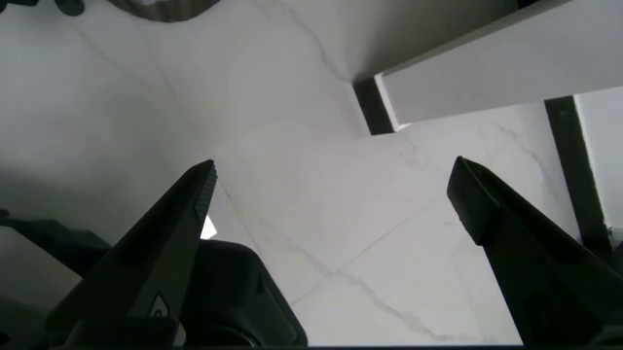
In terms of distance from the camera, does pixel (417, 189) exceed pixel (59, 158)? Return a boolean. true
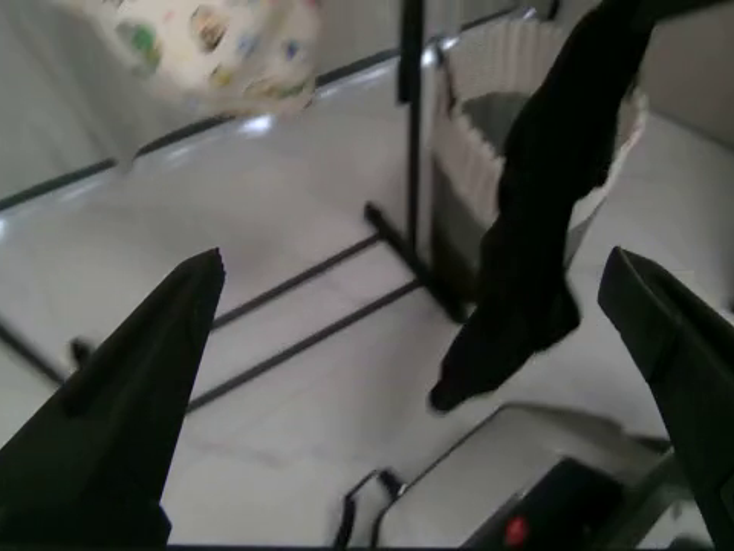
In terms of distance from the camera, does pixel (531, 375) exceed pixel (428, 259)? Return a boolean. false
